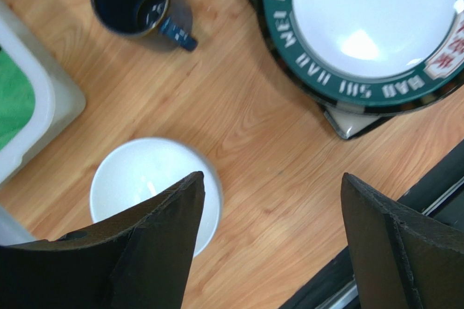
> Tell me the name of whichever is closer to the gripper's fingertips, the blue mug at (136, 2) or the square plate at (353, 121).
The square plate.
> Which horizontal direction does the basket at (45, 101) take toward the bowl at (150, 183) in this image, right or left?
Right.
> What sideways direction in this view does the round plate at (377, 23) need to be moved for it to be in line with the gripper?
Left.
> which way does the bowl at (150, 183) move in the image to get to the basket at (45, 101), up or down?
Up.
